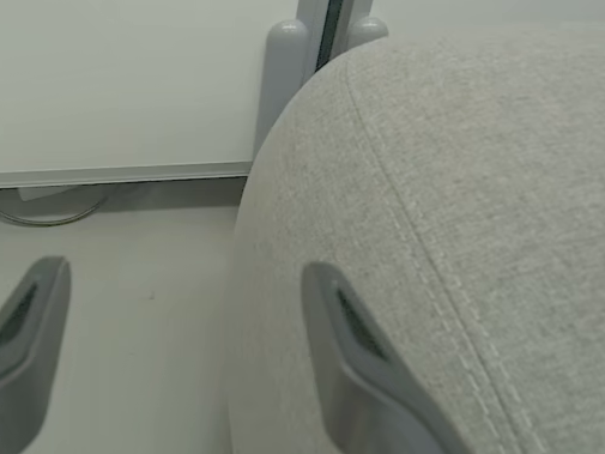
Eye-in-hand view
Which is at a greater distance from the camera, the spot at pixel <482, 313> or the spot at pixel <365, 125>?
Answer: The spot at pixel <365, 125>.
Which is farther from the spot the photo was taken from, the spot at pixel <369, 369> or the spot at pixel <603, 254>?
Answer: The spot at pixel <603, 254>.
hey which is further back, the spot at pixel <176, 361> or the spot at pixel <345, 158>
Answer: The spot at pixel <176, 361>.
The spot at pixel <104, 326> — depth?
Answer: Approx. 21.7 inches.
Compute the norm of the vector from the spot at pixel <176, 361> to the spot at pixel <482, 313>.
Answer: Approx. 16.2 inches.
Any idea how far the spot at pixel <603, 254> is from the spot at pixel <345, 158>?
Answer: Approx. 4.0 inches.
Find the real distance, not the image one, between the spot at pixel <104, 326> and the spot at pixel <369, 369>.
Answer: Approx. 20.5 inches.
